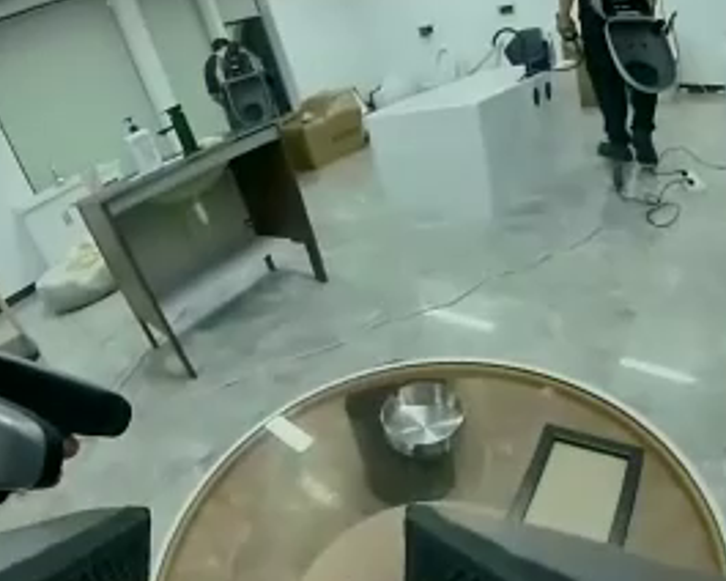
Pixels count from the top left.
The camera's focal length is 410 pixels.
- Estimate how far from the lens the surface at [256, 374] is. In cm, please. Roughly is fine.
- About 146 centimetres.
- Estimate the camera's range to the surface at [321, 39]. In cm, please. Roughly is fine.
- About 549 centimetres.
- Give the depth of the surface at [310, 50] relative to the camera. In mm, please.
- About 5380 millimetres.
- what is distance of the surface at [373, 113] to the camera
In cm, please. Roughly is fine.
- About 237 centimetres.
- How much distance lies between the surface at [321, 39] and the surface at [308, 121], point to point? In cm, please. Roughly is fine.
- About 227 centimetres.
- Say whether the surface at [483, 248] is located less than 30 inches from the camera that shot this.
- No.
